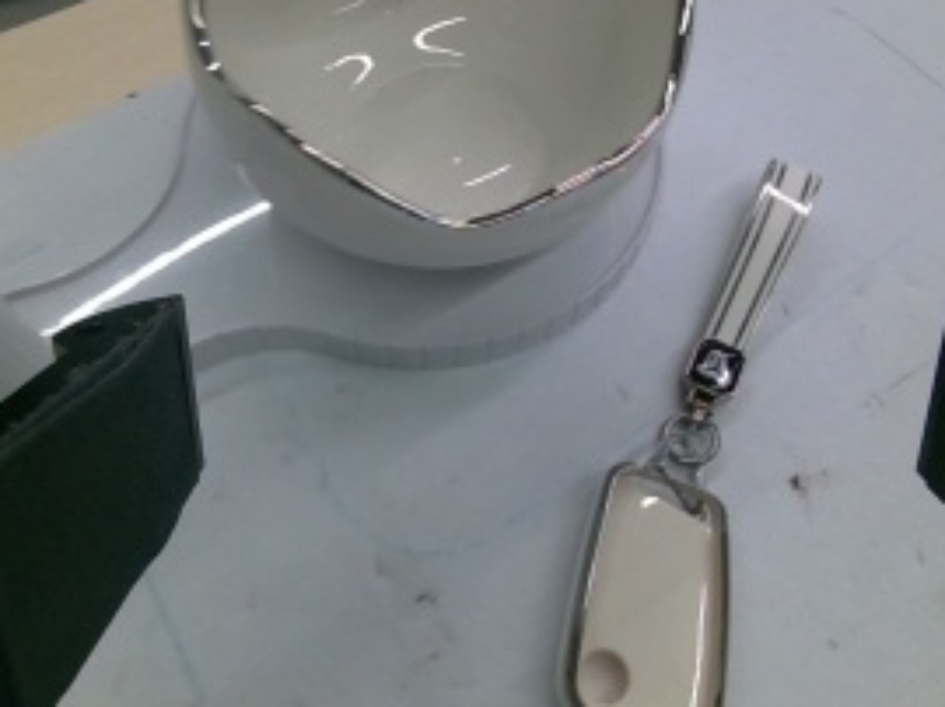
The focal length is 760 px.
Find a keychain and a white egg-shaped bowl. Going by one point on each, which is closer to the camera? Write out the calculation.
Keychain: pixel (649, 614), depth ≈ 19.4 cm
White egg-shaped bowl: pixel (439, 12), depth ≈ 25.3 cm
Depths: 19.4 < 25.3
Answer: keychain
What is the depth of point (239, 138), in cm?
18.5
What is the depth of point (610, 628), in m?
0.192
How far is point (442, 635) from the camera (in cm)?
20.3
